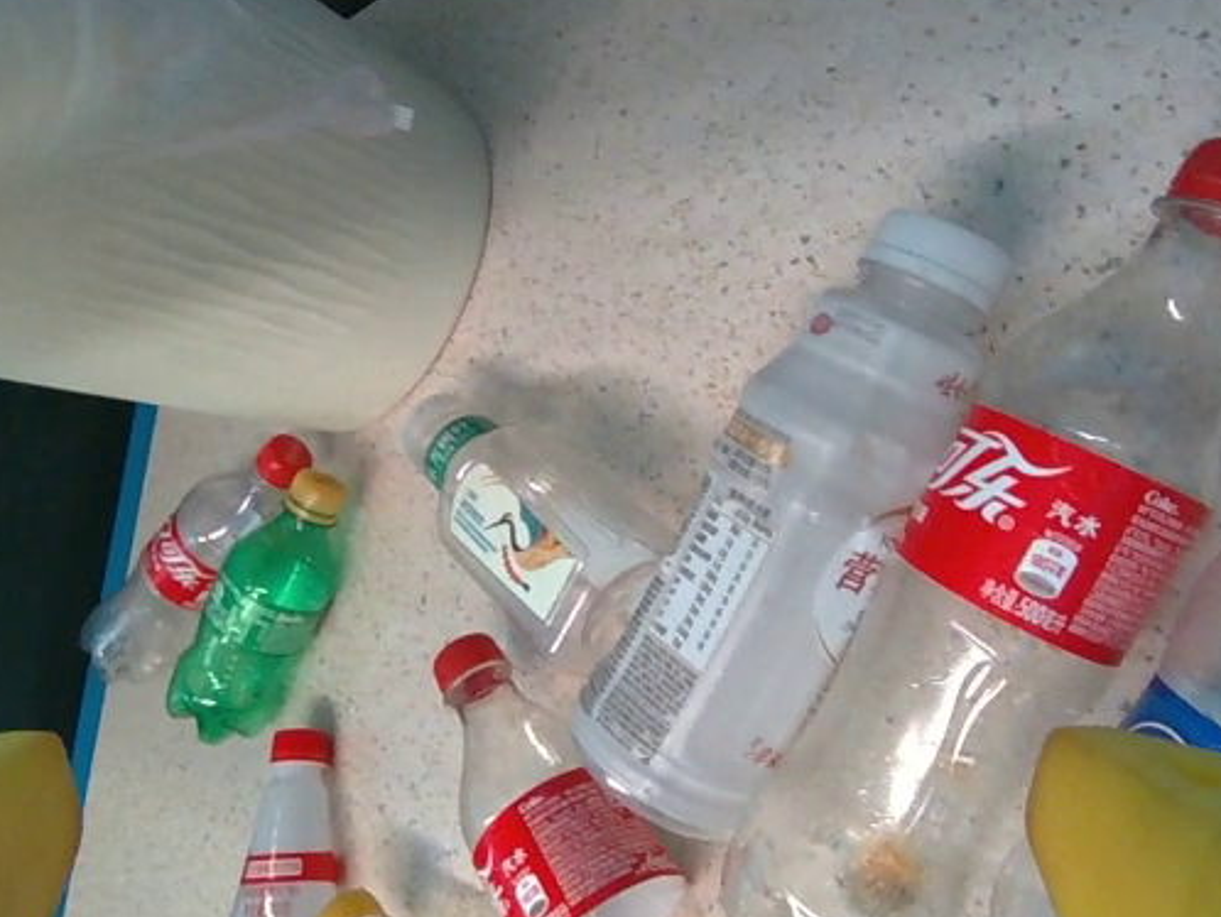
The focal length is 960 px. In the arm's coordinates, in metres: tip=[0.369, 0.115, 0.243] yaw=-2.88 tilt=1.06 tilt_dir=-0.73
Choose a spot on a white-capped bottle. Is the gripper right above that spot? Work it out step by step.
White-capped bottle: pixel (834, 440)
Spot straight below the gripper: (1178, 775)
Error right in the picture ≈ -0.052 m
Error up in the picture ≈ 0.089 m
Picture right, in the arm's axes = (cos(yaw), sin(yaw)) = (cos(-2.88), sin(-2.88)) = (-0.966, -0.259)
Picture up, in the arm's axes = (-sin(yaw), cos(yaw)) = (0.259, -0.966)
Move = error right × picture right + error up × picture up = -0.052 × (-0.966, -0.259) + 0.089 × (0.259, -0.966) = (0.073, -0.073) m
Goal = tip + move = (0.369, 0.115) + (0.073, -0.073) = (0.442, 0.042) m
Length of the move = √(0.073² + (-0.073)²) = 0.103 m
Lined up (within 0.02 m)? 0.103 ≥ 0.02, so no
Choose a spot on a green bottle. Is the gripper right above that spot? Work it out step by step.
Green bottle: pixel (278, 579)
Spot straight below the gripper: (1178, 775)
Error right in the picture ≈ -0.389 m
Error up in the picture ≈ 0.103 m
Picture right, in the arm's axes = (cos(yaw), sin(yaw)) = (cos(-2.88), sin(-2.88)) = (-0.966, -0.259)
Picture up, in the arm's axes = (-sin(yaw), cos(yaw)) = (0.259, -0.966)
Move = error right × picture right + error up × picture up = -0.389 × (-0.966, -0.259) + 0.103 × (0.259, -0.966) = (0.402, 0.001) m
Goal = tip + move = (0.369, 0.115) + (0.402, 0.001) = (0.771, 0.116) m
Length of the move = √(0.402² + 0.001²) = 0.402 m
Lined up (within 0.02 m)? 0.402 ≥ 0.02, so no
